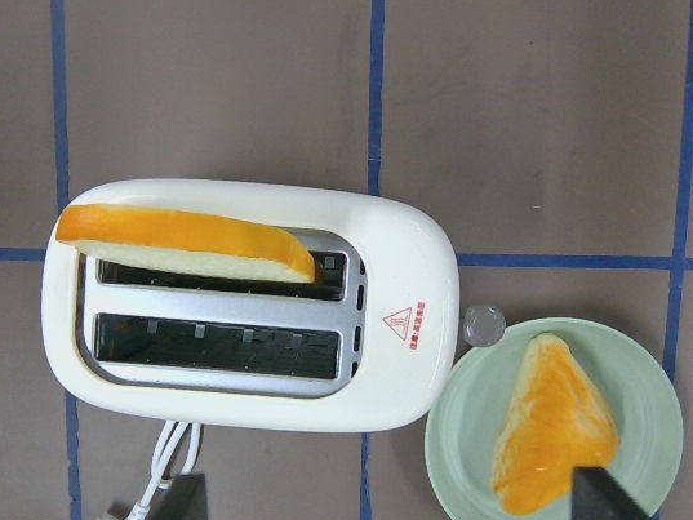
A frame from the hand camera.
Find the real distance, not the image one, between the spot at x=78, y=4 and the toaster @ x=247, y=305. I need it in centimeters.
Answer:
30.0 centimeters.
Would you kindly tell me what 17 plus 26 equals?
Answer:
It equals 43.
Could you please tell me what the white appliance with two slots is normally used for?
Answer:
It is normally used for toasting slices of bread.
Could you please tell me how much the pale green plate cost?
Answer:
Sorry, the photo can't show its price.
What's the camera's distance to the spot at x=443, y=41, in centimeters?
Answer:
45.1 centimeters.
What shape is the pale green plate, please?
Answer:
The plate is round.
